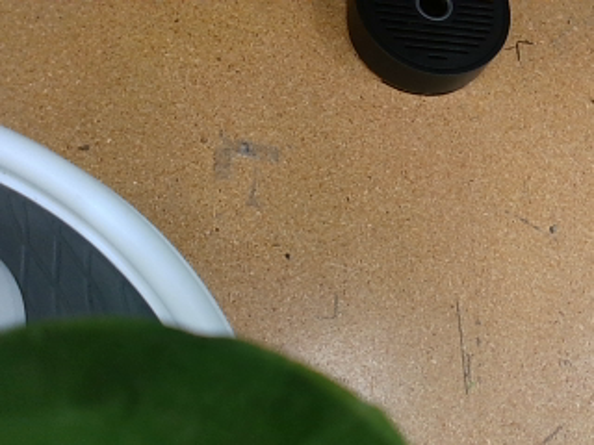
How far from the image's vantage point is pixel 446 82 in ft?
1.36

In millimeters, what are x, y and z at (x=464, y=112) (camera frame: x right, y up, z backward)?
(120, 83, -433)

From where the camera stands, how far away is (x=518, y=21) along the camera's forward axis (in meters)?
0.47

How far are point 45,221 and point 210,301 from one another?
59 mm

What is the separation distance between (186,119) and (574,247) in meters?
0.29

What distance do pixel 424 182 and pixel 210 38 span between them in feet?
0.61

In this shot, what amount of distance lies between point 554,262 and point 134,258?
12.88 inches

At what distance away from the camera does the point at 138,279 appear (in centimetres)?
18.1

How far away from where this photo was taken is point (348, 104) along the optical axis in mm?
417

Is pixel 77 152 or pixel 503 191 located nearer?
pixel 77 152

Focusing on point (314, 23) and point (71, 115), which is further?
point (314, 23)

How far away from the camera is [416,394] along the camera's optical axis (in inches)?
14.48

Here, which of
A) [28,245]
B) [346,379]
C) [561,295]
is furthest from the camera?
[561,295]

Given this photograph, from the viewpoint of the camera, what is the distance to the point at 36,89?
379 millimetres

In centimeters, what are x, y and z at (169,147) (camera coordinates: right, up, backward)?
(-9.2, 5.0, -38.5)

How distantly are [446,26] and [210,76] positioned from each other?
0.17 m

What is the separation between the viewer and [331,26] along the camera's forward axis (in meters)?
0.43

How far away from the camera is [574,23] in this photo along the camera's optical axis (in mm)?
475

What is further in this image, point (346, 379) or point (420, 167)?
point (420, 167)

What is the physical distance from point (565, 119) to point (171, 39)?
30.4cm

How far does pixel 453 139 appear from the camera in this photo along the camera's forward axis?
42.4cm

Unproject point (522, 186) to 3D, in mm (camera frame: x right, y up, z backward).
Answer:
(160, 26, -423)

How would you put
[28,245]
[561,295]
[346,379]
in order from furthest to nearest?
[561,295] > [346,379] > [28,245]
